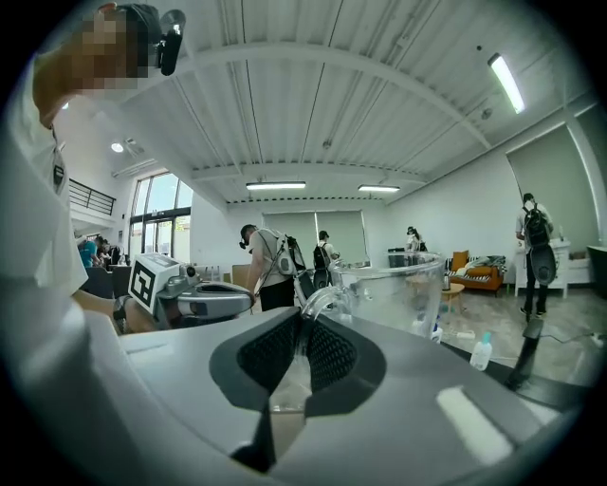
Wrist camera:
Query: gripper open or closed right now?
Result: closed on something clear
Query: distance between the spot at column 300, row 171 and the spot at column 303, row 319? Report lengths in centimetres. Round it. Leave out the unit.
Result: 283
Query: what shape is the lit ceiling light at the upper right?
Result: long and narrow, like a bar
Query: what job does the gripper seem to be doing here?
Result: It seems to be picking up or moving a clear pitcher-like vessel.
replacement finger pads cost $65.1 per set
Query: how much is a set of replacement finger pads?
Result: $65.1
